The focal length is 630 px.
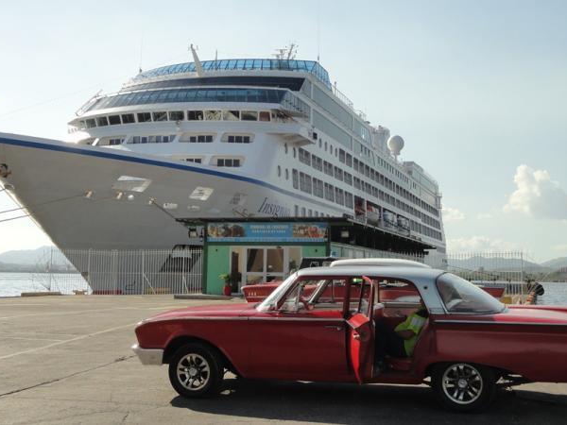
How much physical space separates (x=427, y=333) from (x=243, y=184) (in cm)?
2329

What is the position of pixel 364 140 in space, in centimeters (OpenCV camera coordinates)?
(684, -612, 5307)

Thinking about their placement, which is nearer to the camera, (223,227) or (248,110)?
(223,227)

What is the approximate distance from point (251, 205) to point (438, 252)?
172ft

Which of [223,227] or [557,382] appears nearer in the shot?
[557,382]

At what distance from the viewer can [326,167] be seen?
43.0 m

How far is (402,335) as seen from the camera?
6151 mm

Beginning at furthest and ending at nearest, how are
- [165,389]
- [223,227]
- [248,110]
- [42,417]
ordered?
[248,110], [223,227], [165,389], [42,417]

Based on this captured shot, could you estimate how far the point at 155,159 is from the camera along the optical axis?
2524cm

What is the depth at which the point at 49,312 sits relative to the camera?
16587mm

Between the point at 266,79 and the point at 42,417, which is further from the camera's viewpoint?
the point at 266,79

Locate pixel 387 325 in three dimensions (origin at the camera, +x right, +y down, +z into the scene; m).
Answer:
(1.07, 1.16, 6.42)

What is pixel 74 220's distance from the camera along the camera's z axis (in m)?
25.8

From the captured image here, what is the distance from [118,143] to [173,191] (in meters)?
7.55

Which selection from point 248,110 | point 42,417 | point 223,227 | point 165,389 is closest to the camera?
point 42,417

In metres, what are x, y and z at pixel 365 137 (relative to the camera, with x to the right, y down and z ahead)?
(7.03, -6.46, 53.97)

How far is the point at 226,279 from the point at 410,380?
65.6ft

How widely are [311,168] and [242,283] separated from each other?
15.4 metres

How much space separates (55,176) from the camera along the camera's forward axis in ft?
79.3

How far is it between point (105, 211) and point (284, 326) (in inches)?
813

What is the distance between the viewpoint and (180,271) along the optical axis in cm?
2820

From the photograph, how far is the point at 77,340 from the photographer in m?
10.8

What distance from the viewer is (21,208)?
993 inches
